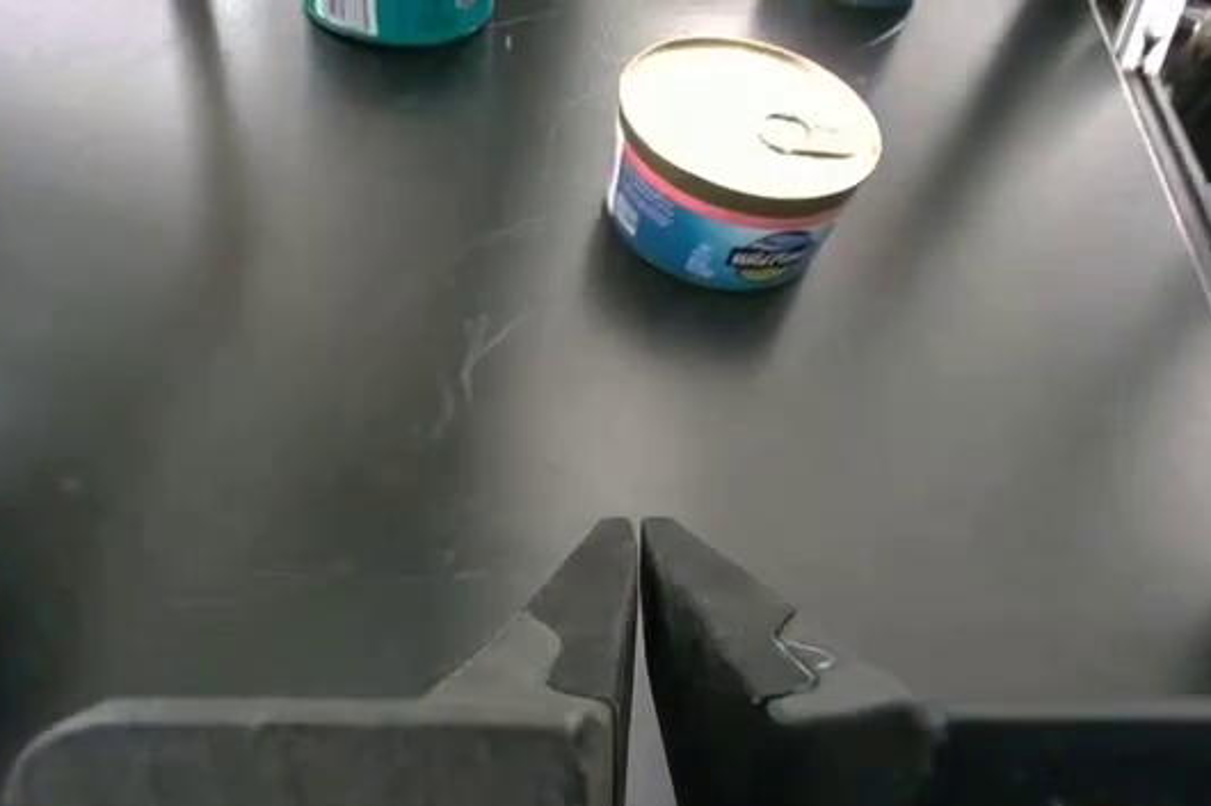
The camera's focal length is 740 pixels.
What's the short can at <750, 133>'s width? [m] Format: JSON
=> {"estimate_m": 0.073}
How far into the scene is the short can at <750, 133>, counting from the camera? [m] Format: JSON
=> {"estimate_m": 0.231}
